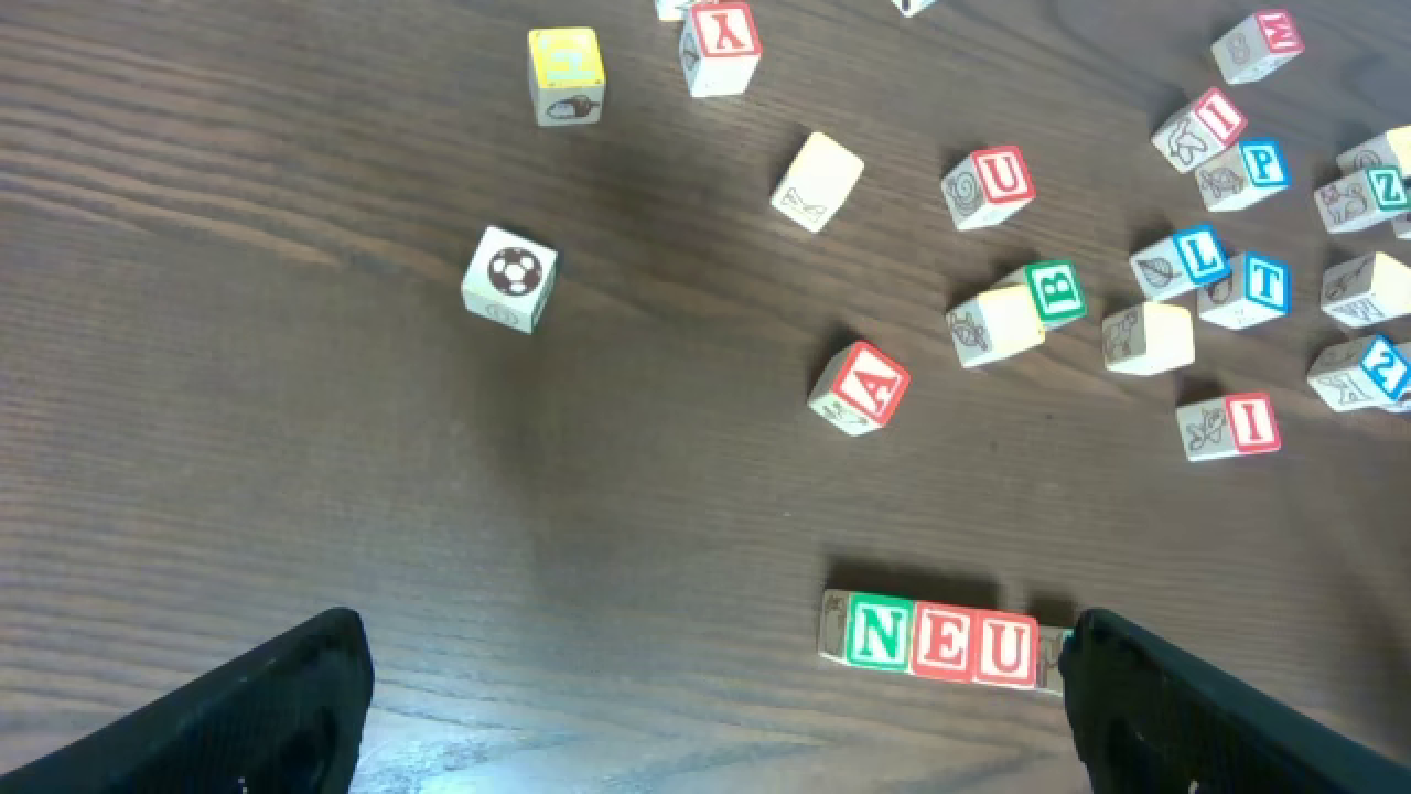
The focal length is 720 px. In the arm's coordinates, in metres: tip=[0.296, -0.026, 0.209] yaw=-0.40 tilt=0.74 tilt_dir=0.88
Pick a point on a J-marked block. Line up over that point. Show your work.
J-marked block: at (865, 382)
Where the gripper would land: (575, 601)
Offset right in the image ≈ 0.119 m
Offset up in the image ≈ 0.095 m
Image right, in the arm's axes = (cos(yaw), sin(yaw)) = (cos(-0.40), sin(-0.40)) = (0.921, -0.389)
Image up, in the arm's axes = (-sin(yaw), cos(yaw)) = (0.389, 0.921)
Move = offset right × image right + offset up × image up = 0.119 × (0.921, -0.389) + 0.095 × (0.389, 0.921) = (0.147, 0.041) m
Goal = tip + move = (0.296, -0.026) + (0.147, 0.041) = (0.443, 0.015) m
Length of the move = √(0.147² + 0.041²) = 0.153 m
Lined up already (within 0.02 m)? 0.153 ≥ 0.02, so no
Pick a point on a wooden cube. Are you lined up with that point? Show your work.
Wooden cube: at (508, 285)
Where the gripper would land: (575, 601)
Offset right in the image ≈ -0.037 m
Offset up in the image ≈ 0.123 m
Image right, in the arm's axes = (cos(yaw), sin(yaw)) = (cos(-0.40), sin(-0.40)) = (0.921, -0.389)
Image up, in the arm's axes = (-sin(yaw), cos(yaw)) = (0.389, 0.921)
Move = offset right × image right + offset up × image up = -0.037 × (0.921, -0.389) + 0.123 × (0.389, 0.921) = (0.014, 0.128) m
Goal = tip + move = (0.296, -0.026) + (0.014, 0.128) = (0.310, 0.102) m
Length of the move = √(0.014² + 0.128²) = 0.129 m
Lined up (within 0.02 m)? 0.129 ≥ 0.02, so no
